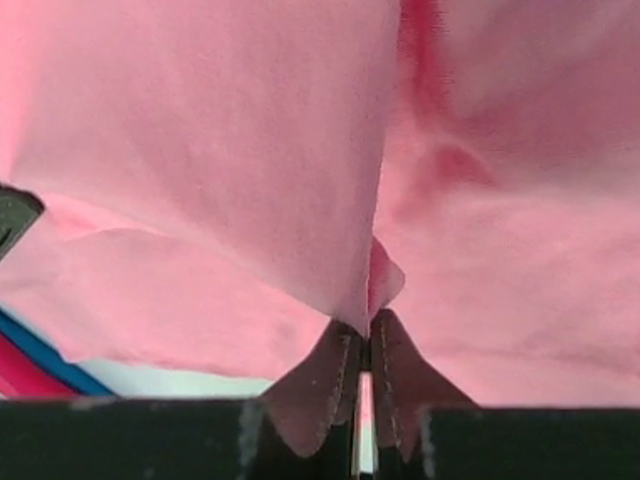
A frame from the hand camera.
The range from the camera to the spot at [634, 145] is 120 millimeters.
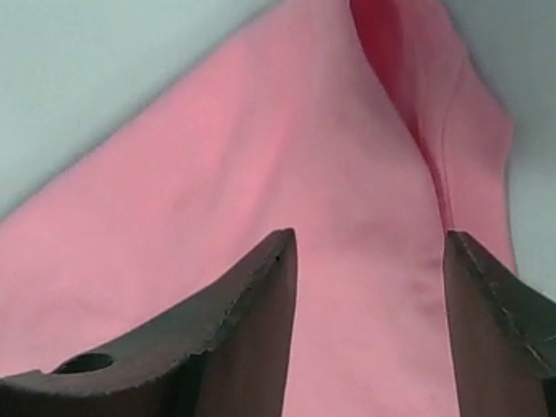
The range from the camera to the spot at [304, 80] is 180 millimeters.
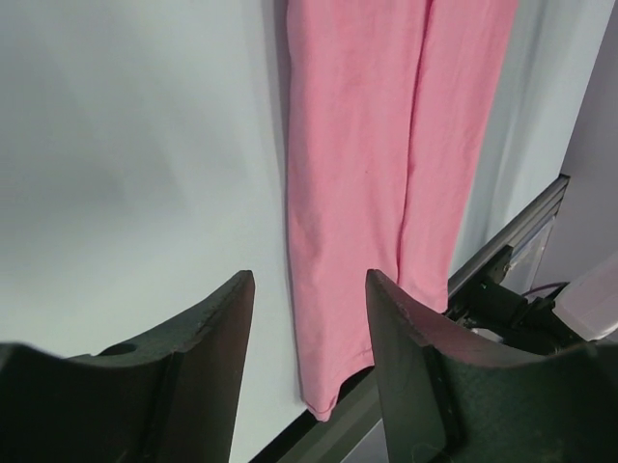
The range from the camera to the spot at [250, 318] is 145 millimeters.
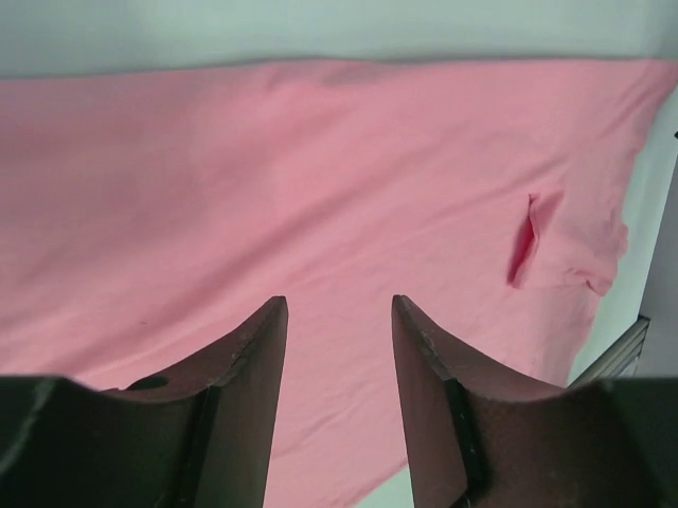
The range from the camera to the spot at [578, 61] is 336 millimeters.
